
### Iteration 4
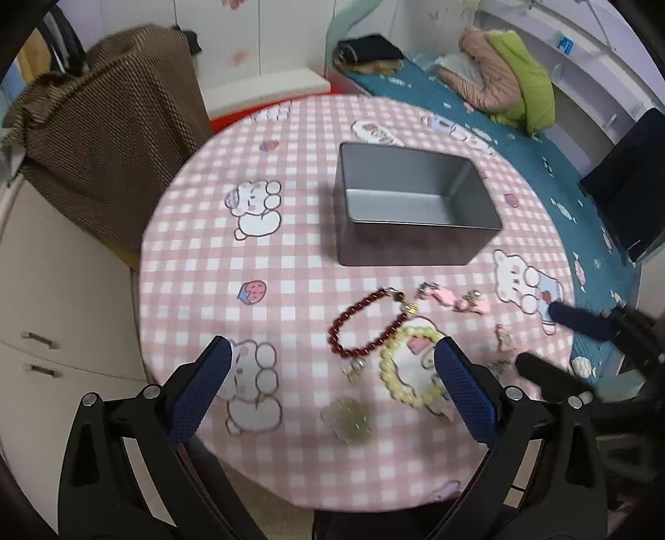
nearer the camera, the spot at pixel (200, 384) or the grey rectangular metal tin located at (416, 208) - The spot at pixel (200, 384)

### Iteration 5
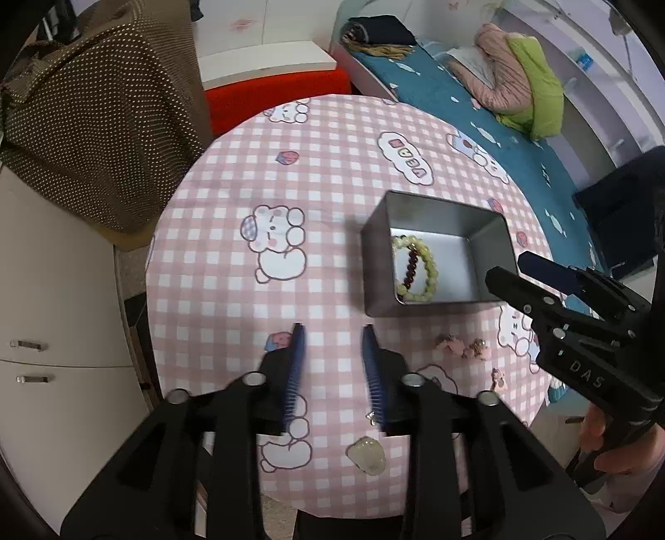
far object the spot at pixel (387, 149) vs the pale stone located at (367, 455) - The spot at pixel (387, 149)

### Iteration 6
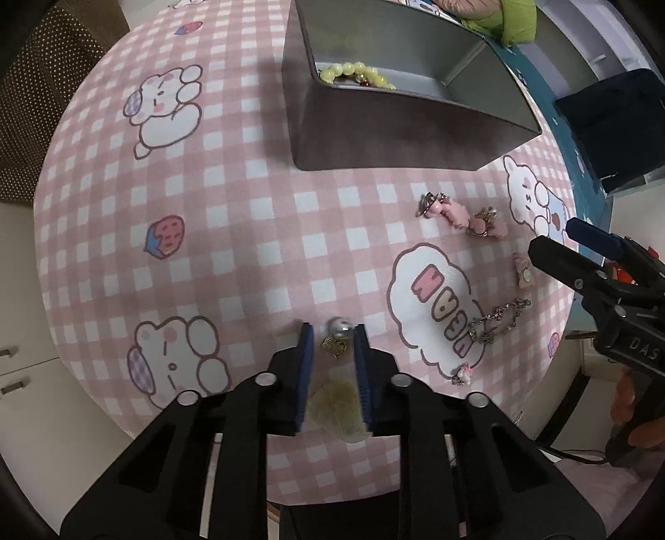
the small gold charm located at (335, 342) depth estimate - 129 mm

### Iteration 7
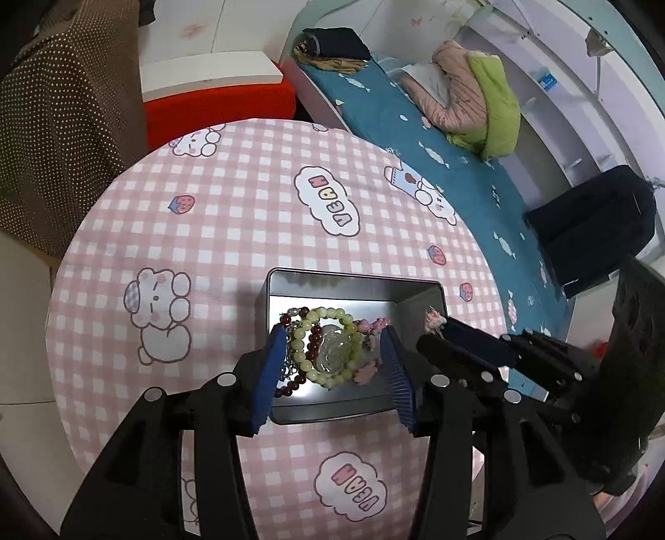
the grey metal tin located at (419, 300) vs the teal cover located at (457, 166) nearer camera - The grey metal tin
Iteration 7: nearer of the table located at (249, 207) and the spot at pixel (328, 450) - The spot at pixel (328, 450)
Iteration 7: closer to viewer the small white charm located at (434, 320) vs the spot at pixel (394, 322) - The small white charm located at (434, 320)
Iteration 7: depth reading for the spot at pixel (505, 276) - 852 mm
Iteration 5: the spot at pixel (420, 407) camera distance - 61 mm
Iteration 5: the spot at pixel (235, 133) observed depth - 268 mm
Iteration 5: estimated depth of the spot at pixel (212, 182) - 243 mm
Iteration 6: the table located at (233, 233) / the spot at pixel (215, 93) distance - 99 mm
